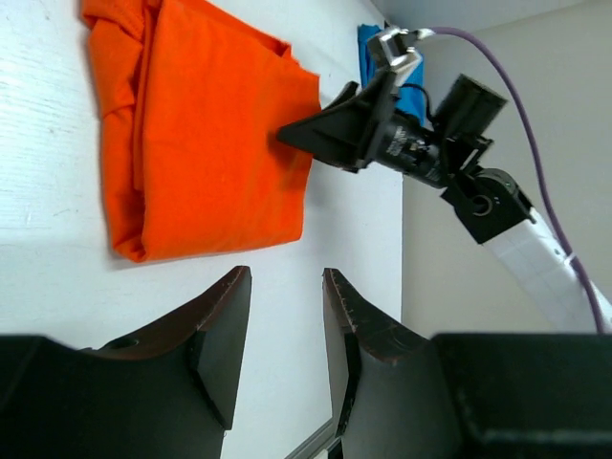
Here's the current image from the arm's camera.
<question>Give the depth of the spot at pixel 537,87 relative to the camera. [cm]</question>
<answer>69.1</answer>
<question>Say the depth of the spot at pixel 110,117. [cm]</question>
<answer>26.8</answer>
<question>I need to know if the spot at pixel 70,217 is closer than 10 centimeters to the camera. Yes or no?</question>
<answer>no</answer>
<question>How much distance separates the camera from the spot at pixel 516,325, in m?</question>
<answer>0.726</answer>
